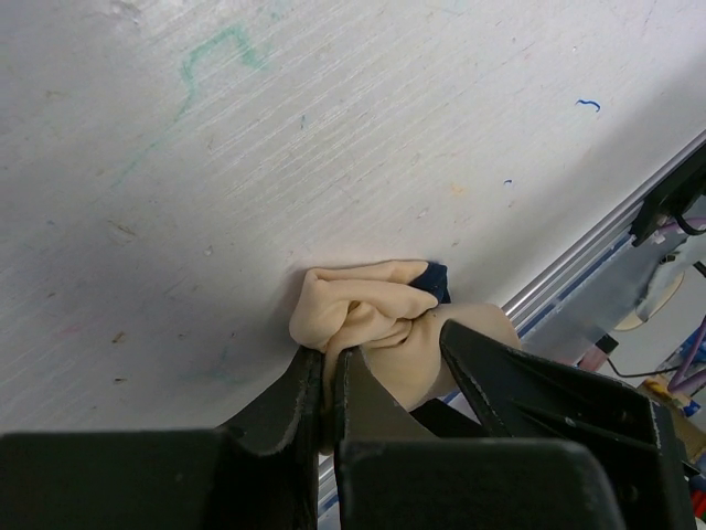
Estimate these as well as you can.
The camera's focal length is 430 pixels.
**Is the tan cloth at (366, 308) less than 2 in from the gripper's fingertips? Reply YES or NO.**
YES

